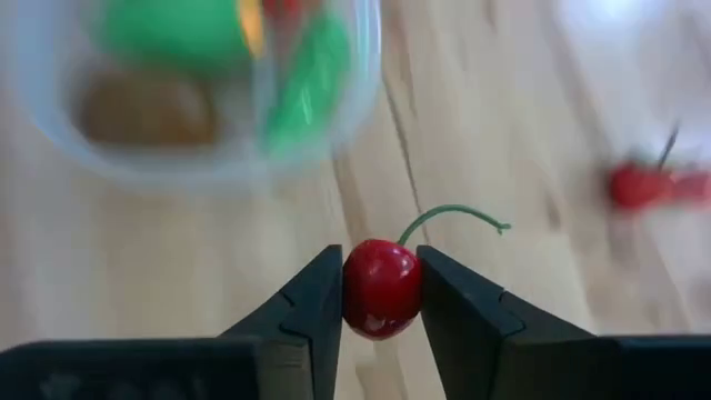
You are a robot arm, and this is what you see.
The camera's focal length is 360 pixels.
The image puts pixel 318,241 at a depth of 211 millimeters.
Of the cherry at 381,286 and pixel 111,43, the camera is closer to the cherry at 381,286.
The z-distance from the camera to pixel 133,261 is 201 millimeters.
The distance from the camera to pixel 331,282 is 79 millimeters.
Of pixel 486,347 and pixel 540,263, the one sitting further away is pixel 540,263.
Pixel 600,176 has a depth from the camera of 233 millimeters.
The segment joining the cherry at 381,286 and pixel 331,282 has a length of 15 millimeters.
